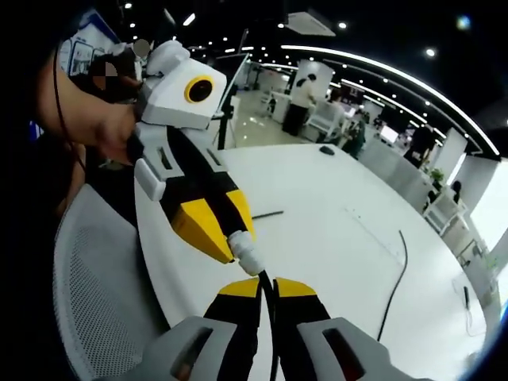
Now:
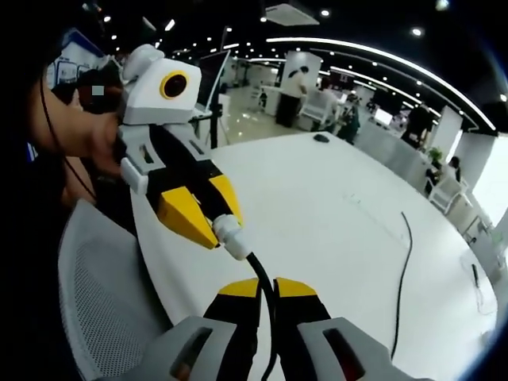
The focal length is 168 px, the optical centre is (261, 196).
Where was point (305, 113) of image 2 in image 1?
[312, 123]
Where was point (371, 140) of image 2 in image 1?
[374, 156]
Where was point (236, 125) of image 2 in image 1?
[243, 127]
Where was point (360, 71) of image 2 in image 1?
[370, 86]
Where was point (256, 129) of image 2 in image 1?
[262, 134]
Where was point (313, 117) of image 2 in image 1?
[320, 128]
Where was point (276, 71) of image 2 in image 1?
[287, 78]
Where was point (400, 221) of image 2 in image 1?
[397, 239]
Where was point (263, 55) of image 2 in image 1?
[276, 61]
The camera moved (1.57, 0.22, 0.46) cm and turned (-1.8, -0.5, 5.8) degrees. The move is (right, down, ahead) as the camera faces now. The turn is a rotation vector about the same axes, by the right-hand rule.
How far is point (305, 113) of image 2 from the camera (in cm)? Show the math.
In image 1: (312, 123)
Lens distortion: too large to triangulate
Depth by eye ≈ 261.5 cm
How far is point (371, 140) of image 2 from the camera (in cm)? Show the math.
In image 1: (374, 156)
Lens distortion: too large to triangulate
Depth by eye ≈ 90.5 cm
